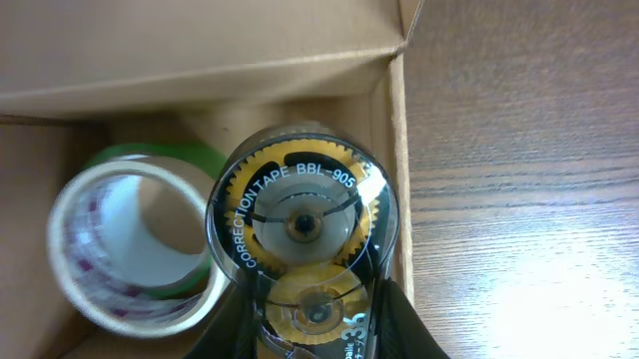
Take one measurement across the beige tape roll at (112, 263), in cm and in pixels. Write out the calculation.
Real span ≈ 9.0 cm
Edge pixels: (122, 160), (149, 337)
Span in pixels = √((149 - 122)² + (337 - 160)²) = 179 px
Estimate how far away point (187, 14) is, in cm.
11.8
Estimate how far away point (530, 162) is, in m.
0.202
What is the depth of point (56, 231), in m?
0.158
